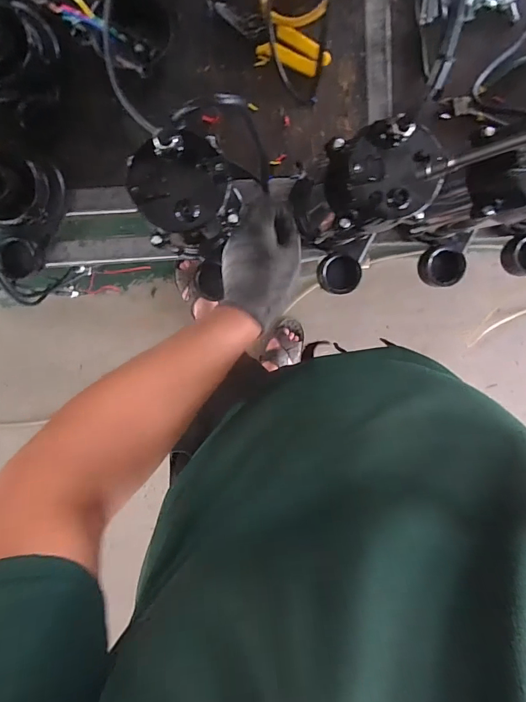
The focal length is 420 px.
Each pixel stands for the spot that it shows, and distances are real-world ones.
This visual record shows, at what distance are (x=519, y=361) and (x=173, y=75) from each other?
1.49m

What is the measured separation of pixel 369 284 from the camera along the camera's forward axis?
4.479 feet

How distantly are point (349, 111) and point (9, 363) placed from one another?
4.225 feet

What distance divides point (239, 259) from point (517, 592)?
354 mm

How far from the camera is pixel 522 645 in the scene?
184 millimetres

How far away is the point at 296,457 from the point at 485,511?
0.369 ft

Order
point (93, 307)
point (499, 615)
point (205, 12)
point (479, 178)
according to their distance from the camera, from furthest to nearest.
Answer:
1. point (93, 307)
2. point (205, 12)
3. point (479, 178)
4. point (499, 615)

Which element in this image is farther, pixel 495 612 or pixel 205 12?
pixel 205 12

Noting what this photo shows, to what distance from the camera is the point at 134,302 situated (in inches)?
52.58

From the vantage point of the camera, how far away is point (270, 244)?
0.45 m

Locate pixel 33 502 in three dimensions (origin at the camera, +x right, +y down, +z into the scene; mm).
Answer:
(-151, 99, 276)

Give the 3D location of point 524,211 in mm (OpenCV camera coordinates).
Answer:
(249, -133, 401)

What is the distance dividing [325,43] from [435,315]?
40.72 inches

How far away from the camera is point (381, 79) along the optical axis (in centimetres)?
56.0

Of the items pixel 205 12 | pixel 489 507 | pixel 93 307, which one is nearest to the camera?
pixel 489 507

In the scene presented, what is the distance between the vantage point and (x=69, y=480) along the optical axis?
11.42 inches

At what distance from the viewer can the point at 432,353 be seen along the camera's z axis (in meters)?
1.43

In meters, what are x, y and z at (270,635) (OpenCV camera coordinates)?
(0.003, 0.117, 0.181)

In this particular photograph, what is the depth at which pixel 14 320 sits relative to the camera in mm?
1305

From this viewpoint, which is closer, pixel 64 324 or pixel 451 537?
pixel 451 537

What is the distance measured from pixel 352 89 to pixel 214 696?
641mm

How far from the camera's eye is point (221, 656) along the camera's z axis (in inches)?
6.97
